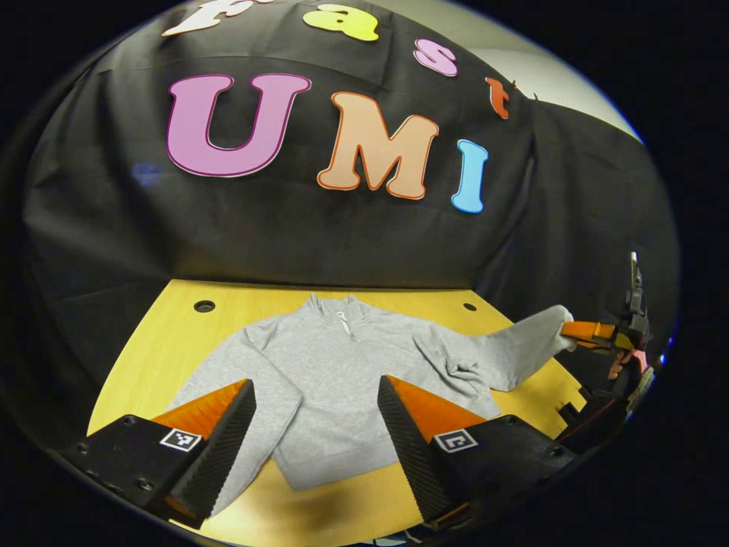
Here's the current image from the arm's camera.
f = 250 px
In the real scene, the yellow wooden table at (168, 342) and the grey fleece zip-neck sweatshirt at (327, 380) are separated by 31 cm, point to point.
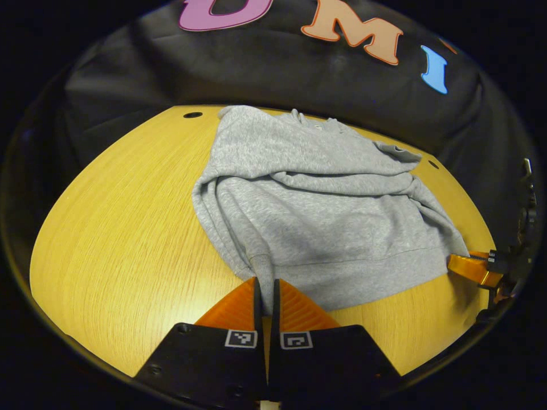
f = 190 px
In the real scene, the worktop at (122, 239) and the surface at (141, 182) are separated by 10 cm, point to point.
